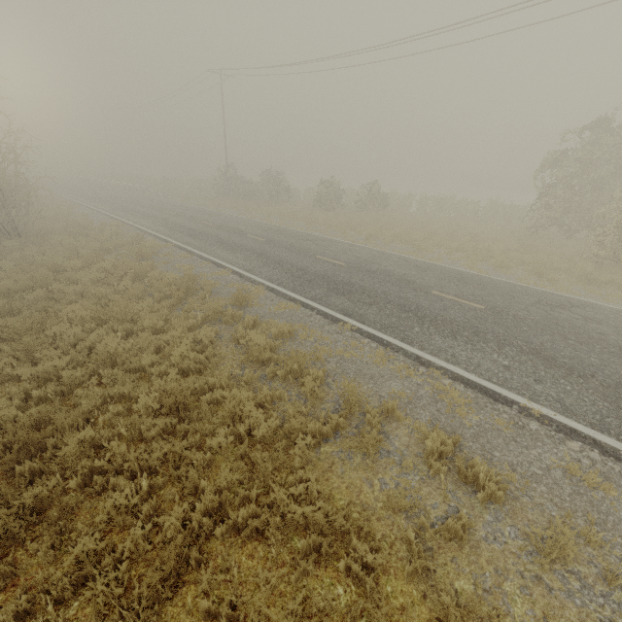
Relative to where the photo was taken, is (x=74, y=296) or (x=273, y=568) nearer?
(x=273, y=568)

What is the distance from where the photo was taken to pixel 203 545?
424 centimetres

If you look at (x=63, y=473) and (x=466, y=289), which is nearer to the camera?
(x=63, y=473)

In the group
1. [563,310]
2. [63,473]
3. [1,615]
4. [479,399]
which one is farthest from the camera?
[563,310]

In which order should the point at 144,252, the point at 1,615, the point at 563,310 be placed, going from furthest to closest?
the point at 144,252 → the point at 563,310 → the point at 1,615

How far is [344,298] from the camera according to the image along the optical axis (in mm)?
10578

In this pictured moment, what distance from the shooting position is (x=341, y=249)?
16.0 metres

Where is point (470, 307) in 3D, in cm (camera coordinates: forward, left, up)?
(989, -508, 11)

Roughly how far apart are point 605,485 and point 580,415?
5.08ft

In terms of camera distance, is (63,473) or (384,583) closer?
(384,583)

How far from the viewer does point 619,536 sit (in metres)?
4.20

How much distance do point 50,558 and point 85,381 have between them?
377cm

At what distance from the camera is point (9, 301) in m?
10.1

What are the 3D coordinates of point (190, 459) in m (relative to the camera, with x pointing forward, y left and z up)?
(5.14, 1.98, -2.45)

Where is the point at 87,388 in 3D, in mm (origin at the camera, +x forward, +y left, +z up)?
(7062, 5065, -1755)

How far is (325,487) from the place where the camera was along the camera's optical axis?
497 cm

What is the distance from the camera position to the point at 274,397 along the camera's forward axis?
6523 mm

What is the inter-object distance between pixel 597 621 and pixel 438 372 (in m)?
4.23

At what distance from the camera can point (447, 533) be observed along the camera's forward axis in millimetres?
4059

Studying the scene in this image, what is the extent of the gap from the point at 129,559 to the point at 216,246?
14.4 meters

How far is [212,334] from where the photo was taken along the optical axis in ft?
26.9

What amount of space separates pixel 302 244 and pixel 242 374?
35.3ft
